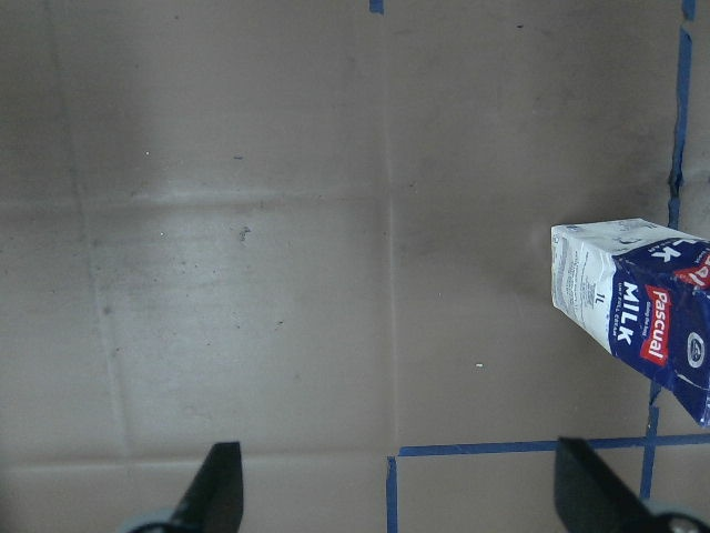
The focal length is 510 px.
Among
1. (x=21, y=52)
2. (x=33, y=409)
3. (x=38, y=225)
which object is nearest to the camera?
(x=21, y=52)

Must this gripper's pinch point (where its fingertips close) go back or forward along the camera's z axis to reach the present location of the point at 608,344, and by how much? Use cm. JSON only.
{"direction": "forward", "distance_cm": 17.9}

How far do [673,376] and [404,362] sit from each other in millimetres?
218

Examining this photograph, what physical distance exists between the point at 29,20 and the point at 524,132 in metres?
0.39

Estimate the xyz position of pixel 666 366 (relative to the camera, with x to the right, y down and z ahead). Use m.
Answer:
(0.171, 0.058, 0.287)

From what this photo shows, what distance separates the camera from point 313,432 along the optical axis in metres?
0.47

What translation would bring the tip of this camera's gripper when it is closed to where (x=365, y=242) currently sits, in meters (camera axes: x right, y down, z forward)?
(-0.008, -0.077, 0.269)

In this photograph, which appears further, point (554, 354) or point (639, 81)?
point (554, 354)

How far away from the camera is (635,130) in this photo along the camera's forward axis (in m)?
0.41

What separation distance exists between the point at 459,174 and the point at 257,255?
0.18 metres

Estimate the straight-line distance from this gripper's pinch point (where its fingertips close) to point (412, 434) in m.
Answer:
0.32

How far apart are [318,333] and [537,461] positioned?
0.773ft

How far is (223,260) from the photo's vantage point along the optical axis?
43.2cm

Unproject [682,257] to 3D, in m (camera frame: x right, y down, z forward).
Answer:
(0.181, -0.003, 0.288)

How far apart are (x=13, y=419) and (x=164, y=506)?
0.16m

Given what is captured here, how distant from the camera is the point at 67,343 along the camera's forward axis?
448 mm

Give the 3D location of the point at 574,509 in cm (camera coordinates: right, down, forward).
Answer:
(5.5, 6.4, 13.3)

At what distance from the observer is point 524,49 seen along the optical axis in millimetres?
395

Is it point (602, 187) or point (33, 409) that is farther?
point (33, 409)

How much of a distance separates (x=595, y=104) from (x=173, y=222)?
0.35 m

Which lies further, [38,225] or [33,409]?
[33,409]

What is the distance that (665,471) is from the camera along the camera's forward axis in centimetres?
47.7

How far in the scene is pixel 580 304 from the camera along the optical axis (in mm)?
375

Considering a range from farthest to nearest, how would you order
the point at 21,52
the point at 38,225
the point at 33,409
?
1. the point at 33,409
2. the point at 38,225
3. the point at 21,52

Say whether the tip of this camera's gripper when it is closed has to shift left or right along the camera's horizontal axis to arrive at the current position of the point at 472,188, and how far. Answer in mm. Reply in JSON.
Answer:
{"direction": "right", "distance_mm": 79}

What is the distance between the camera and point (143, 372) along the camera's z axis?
0.45 meters

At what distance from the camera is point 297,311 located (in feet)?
1.45
